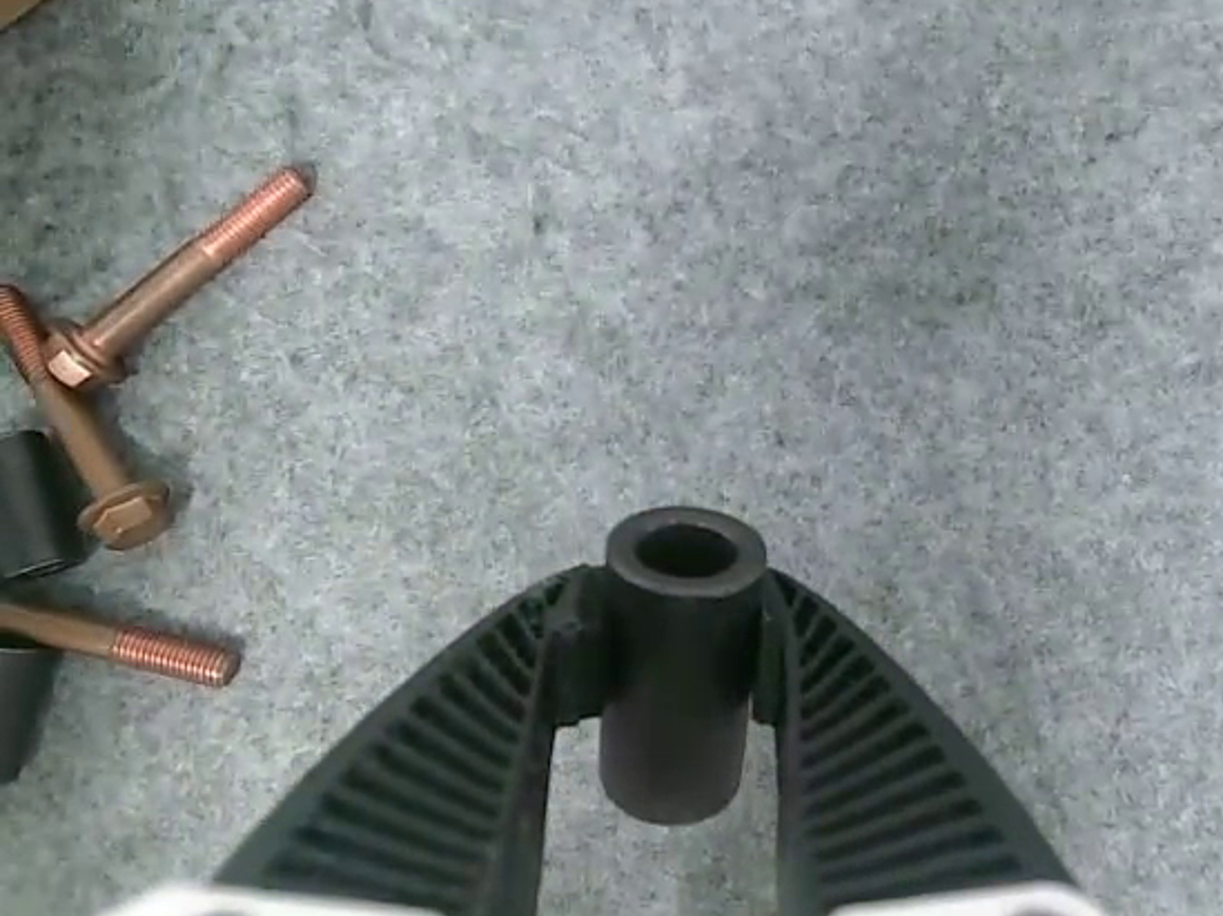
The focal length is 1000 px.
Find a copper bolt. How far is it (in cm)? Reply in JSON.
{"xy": [81, 355], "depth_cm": 24.3}
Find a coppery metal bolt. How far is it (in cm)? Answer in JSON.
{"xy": [157, 651], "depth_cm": 24.4}
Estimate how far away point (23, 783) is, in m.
0.252
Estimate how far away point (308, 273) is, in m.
0.258
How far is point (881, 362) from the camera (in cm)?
25.3
